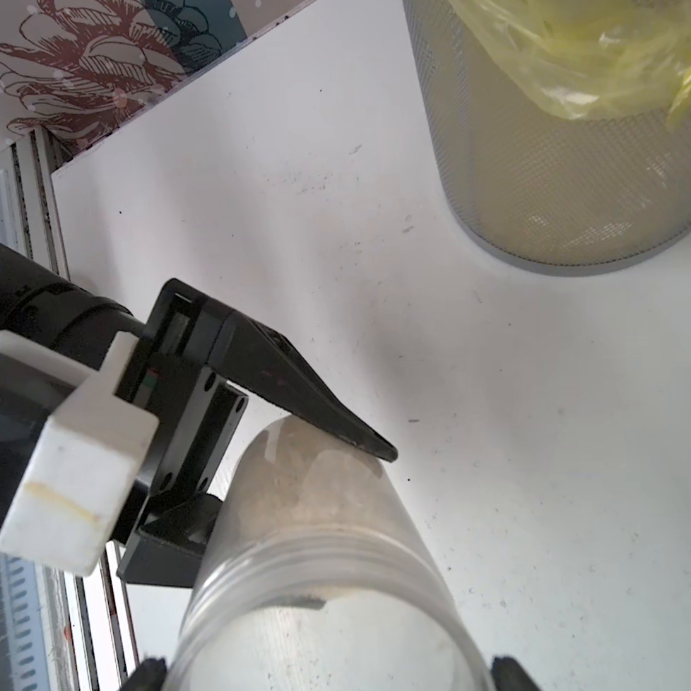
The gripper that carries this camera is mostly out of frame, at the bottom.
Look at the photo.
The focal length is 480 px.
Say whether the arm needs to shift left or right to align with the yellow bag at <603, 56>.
right
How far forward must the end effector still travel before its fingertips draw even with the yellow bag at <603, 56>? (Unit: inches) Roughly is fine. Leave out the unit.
6
